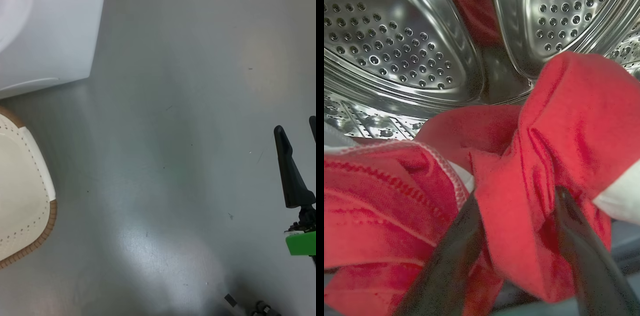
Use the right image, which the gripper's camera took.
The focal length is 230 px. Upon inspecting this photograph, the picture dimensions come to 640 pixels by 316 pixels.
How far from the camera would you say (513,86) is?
339mm

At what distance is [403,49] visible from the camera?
1.040 ft

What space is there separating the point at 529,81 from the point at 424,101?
154 millimetres

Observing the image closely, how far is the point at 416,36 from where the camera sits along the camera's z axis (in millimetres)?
303

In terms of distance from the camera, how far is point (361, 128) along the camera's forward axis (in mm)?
356

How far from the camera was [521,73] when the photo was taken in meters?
0.320

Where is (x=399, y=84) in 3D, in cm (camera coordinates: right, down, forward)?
(-11.3, -10.1, 34.8)

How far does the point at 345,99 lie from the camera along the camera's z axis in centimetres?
34.9

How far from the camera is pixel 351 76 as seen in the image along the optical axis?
13.39 inches

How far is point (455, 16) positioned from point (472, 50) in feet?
0.139

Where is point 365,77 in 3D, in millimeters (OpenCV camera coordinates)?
(-155, -108, 343)

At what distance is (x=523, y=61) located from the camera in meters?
0.314

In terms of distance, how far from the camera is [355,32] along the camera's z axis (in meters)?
0.309

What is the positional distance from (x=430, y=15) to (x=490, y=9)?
0.228 feet

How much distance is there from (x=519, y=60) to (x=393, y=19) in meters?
0.158

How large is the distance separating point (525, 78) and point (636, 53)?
5.98 inches

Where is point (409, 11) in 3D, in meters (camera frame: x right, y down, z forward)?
(-0.081, -0.168, 0.285)

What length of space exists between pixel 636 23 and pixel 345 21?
1.155 ft
